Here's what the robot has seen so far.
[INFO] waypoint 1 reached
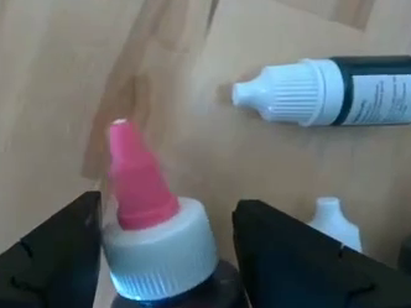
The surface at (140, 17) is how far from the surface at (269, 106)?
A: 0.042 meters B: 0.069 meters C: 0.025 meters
A: 0.042 meters
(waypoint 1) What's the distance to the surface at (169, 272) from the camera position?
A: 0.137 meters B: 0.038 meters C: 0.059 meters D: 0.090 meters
D: 0.090 meters
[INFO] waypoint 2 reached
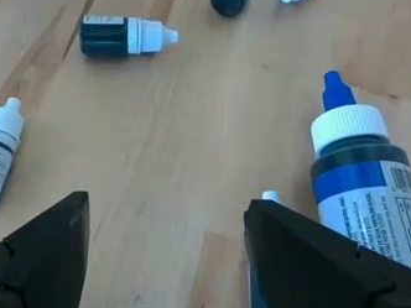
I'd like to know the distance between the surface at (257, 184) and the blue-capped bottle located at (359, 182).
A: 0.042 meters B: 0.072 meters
A: 0.042 meters
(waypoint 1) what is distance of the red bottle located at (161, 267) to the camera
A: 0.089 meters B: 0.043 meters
A: 0.089 meters
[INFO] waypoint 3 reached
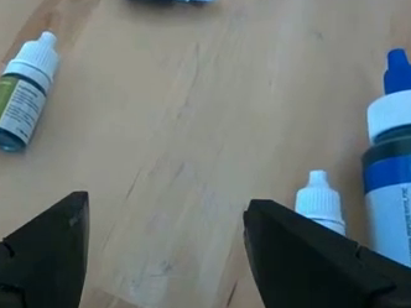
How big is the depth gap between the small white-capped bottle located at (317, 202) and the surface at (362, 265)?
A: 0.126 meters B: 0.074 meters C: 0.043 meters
B: 0.074 meters
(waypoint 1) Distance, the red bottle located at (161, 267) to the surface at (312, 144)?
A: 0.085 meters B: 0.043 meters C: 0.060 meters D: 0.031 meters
C: 0.060 meters
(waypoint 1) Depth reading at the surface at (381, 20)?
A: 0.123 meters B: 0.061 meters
A: 0.123 meters
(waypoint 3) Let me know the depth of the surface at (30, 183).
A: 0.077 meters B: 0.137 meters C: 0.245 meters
B: 0.137 meters
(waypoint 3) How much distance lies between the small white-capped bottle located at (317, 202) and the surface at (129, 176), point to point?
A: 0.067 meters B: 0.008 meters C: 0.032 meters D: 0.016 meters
A: 0.067 meters
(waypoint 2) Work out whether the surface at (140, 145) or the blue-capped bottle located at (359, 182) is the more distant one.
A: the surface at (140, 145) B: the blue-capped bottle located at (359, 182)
A: the surface at (140, 145)
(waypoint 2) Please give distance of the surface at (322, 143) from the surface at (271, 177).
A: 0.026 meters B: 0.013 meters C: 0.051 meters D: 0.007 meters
A: 0.026 meters
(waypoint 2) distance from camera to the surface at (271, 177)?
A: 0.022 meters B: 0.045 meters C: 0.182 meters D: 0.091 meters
C: 0.182 meters
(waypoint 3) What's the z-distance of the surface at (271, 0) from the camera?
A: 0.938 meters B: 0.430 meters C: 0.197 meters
C: 0.197 meters
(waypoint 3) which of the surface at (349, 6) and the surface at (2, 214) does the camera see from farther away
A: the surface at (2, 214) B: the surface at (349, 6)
B: the surface at (349, 6)
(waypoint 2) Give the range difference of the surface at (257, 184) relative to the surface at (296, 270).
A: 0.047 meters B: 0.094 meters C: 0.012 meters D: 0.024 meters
B: 0.094 meters
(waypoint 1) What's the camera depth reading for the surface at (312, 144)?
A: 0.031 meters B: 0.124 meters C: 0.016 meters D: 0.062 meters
B: 0.124 meters
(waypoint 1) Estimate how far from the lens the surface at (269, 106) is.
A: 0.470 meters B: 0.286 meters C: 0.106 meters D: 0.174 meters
C: 0.106 meters
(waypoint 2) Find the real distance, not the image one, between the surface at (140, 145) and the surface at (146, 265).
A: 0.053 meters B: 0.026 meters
A: 0.053 meters
